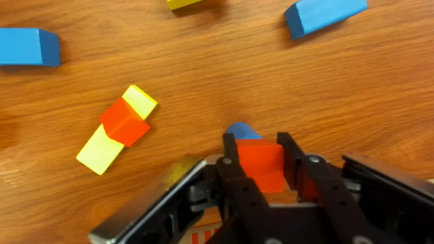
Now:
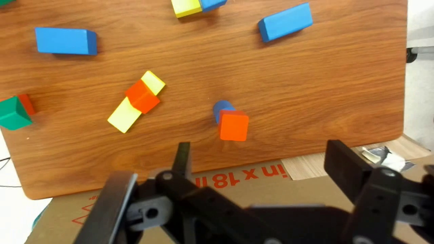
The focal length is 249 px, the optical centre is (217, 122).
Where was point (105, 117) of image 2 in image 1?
[74, 152]
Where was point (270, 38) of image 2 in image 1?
[305, 31]
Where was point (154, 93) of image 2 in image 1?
[142, 117]
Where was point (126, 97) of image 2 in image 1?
[101, 125]
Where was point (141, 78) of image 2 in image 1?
[123, 96]
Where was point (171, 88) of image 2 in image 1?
[165, 108]
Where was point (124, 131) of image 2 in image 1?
[100, 172]
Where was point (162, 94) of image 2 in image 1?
[153, 117]
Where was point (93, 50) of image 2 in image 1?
[53, 59]
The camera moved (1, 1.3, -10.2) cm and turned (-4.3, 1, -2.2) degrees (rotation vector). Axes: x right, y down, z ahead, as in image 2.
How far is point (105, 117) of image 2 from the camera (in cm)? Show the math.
In image 1: (74, 152)
Lens distortion: small
With the camera's turn undone = (74, 152) rotated by (4.3, -1, 2.2) degrees = (68, 128)
Disparity in x = 68 - 105 = -37 px
Pixels from centre = 68 - 217 = -149 px
Depth = (focal length * move right - pixels from centre * move ahead) / disparity = (249 * 1 - (-149) * (-10.2)) / (-37) = (249 - 1519.8) / (-37) = -1270.8 / (-37) = 34.3 cm
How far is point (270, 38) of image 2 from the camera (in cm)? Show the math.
In image 1: (305, 31)
Lens distortion: small
With the camera's turn undone = (305, 31) rotated by (4.3, -1, 2.2) degrees = (307, 13)
Disparity in x = 307 - 270 = 37 px
Pixels from centre = 307 - 217 = 90 px
Depth = (focal length * move right - pixels from centre * move ahead) / disparity = (249 * 1 - 90 * (-10.2)) / 37 = (249 - (-918)) / 37 = 1167 / 37 = 31.5 cm
